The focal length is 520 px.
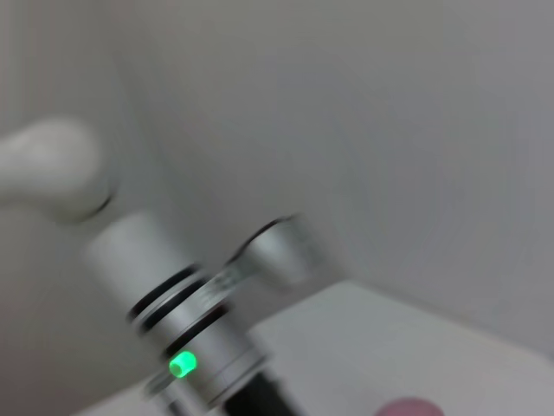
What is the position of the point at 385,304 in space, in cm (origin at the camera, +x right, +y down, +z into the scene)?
(15.0, 13.9, 76.5)

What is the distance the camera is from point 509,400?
0.52 m

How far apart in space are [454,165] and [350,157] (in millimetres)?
196

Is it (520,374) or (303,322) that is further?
(303,322)

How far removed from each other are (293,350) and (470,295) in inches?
9.49

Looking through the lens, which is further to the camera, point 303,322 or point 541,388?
point 303,322

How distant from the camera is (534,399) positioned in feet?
1.69

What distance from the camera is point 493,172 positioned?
1.801ft

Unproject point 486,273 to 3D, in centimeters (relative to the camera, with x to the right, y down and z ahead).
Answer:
(24.0, 7.5, 62.1)

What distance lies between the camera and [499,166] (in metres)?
0.54

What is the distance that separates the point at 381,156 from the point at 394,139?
4.1 cm

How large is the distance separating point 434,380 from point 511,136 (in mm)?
272

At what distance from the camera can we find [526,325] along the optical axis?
60.0 cm

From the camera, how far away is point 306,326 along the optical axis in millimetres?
762

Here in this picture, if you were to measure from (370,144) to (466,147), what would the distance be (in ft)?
0.54

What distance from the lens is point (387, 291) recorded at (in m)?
0.81

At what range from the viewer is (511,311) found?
613 millimetres

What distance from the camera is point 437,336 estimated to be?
65.7 centimetres

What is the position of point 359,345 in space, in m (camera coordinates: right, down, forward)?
(0.100, 0.177, 0.682)

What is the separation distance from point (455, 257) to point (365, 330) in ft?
0.51
